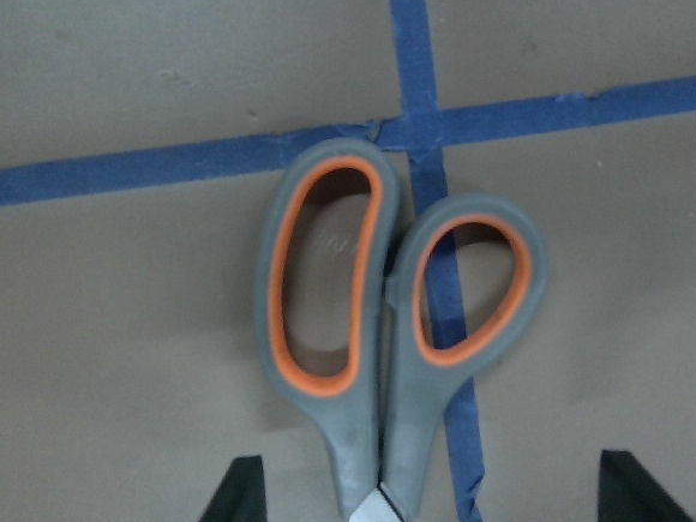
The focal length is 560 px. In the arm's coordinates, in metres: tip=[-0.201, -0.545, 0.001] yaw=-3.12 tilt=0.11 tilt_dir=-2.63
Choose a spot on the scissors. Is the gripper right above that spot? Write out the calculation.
Scissors: pixel (379, 481)
Spot straight below the gripper: (427, 467)
Gap right in the image ~ -0.014 m
Gap up in the image ~ -0.004 m
Image right, in the arm's axes = (cos(yaw), sin(yaw)) = (cos(-3.12), sin(-3.12)) = (-1.000, -0.022)
Image up, in the arm's axes = (-sin(yaw), cos(yaw)) = (0.022, -1.000)
Move = gap right * image right + gap up * image up = -0.014 * (-1.000, -0.022) + (-0.004) * (0.022, -1.000) = (0.014, 0.004) m
Target = tip + move = (-0.201, -0.545) + (0.014, 0.004) = (-0.187, -0.541) m
Length of the move = sqrt(0.014**2 + 0.004**2) = 0.015 m
Lined up (within 0.02 m)? 0.015 < 0.02, so yes
